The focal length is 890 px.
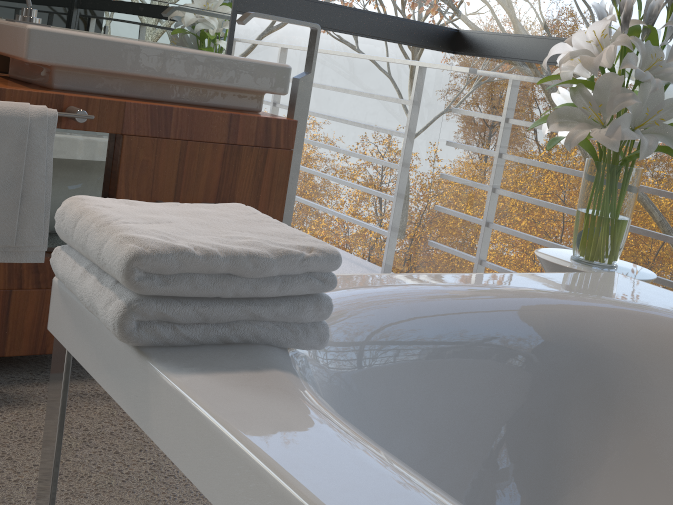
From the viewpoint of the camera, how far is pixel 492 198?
8.08 metres

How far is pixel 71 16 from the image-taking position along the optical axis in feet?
8.17

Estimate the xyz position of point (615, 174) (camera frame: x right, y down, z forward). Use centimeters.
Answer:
(69, -19, 219)

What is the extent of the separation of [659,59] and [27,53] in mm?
1480

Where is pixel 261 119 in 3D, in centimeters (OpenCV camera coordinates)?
(-20, -36, 240)

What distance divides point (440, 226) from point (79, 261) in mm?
55977

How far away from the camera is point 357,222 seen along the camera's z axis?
8470mm

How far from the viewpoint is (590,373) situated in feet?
5.52

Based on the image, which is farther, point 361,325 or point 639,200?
point 639,200

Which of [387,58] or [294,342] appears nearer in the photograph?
[294,342]

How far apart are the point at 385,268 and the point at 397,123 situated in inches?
109

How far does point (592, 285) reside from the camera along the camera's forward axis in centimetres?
188

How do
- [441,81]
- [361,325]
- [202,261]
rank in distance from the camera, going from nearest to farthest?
[202,261] → [361,325] → [441,81]

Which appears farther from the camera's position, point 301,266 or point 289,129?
point 289,129

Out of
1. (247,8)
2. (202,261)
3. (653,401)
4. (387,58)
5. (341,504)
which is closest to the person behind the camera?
(341,504)

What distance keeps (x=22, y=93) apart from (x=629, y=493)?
5.03ft

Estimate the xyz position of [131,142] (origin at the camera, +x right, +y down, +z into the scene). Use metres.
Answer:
(-0.51, -0.28, 2.20)

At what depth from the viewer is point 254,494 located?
2.74 feet

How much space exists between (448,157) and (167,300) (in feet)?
16.5

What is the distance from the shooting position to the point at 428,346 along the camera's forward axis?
1.52 metres

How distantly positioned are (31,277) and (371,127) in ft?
21.7

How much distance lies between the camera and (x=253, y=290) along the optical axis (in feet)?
3.65

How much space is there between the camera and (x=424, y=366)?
151 cm
